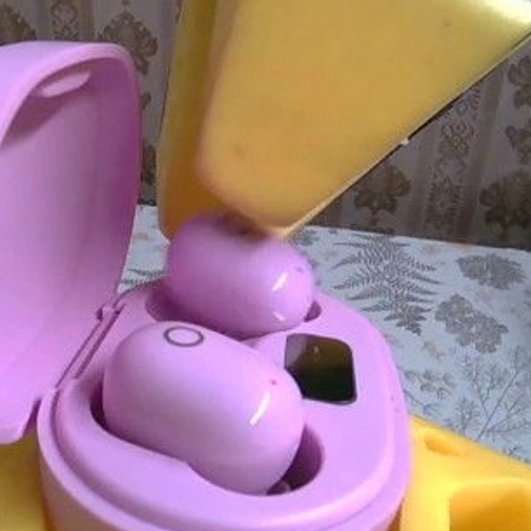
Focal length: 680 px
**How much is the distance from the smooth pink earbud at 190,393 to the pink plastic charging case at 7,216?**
1.2 inches.

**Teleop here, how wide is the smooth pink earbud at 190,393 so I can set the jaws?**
0.5 inches.

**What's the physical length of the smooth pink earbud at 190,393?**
0.8 inches.

